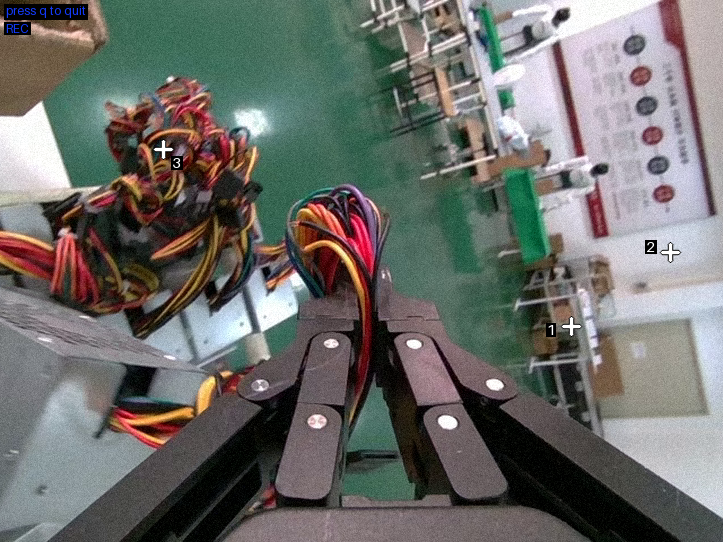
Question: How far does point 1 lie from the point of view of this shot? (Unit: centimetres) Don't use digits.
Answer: six hundred thirty-three centimetres

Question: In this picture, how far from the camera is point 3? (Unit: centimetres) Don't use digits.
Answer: thirty-six centimetres

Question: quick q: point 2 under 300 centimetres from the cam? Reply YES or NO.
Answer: NO

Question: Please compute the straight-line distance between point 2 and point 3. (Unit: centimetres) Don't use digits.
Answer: seven hundred twenty-eight centimetres

